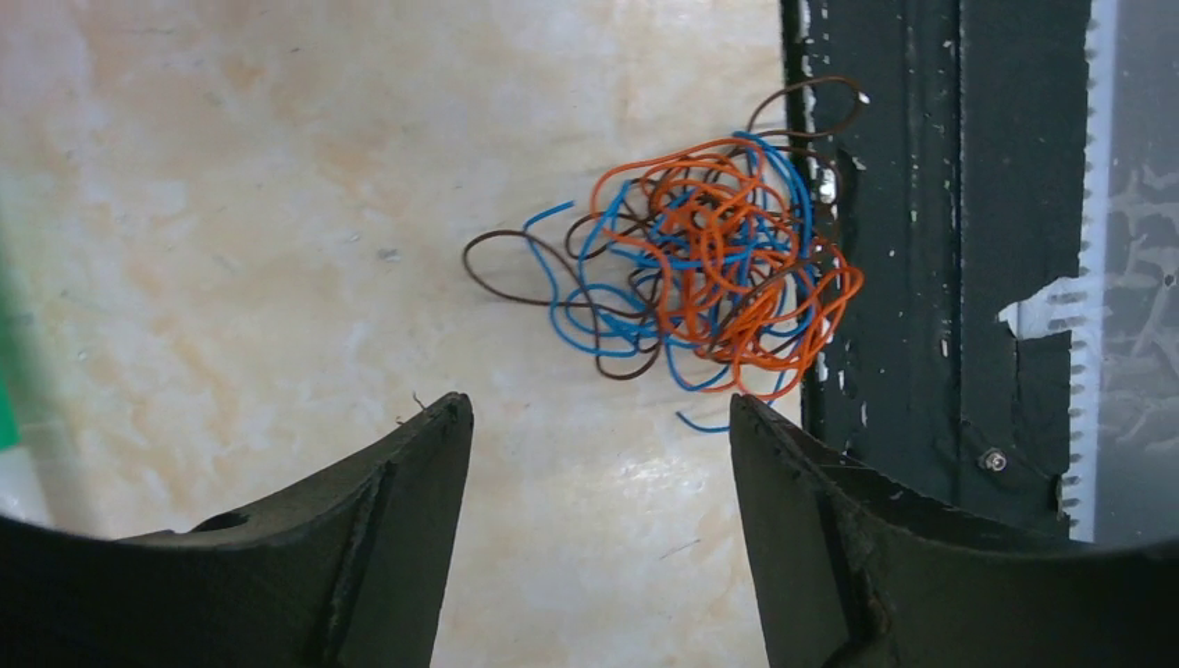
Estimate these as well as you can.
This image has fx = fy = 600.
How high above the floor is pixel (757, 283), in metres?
0.016 meters

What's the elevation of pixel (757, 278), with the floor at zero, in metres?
0.015 meters

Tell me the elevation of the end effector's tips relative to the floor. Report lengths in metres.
0.104 meters

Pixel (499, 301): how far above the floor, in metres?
0.000 meters

